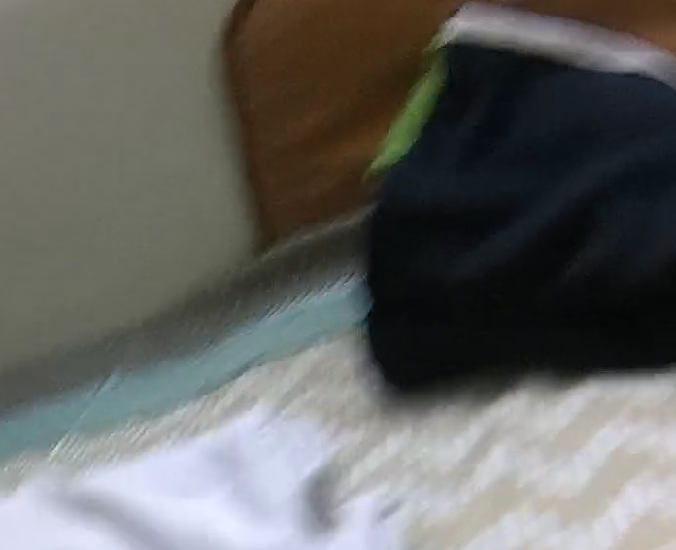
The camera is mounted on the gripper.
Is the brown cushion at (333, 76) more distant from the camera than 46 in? no
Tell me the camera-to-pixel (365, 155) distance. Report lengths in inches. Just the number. 19.1
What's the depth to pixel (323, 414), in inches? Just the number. 12.7
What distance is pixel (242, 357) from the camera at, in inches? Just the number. 16.4
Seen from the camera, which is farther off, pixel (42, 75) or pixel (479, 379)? pixel (42, 75)
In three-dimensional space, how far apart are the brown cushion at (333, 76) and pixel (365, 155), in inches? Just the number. 2.3
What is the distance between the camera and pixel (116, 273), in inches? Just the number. 21.5
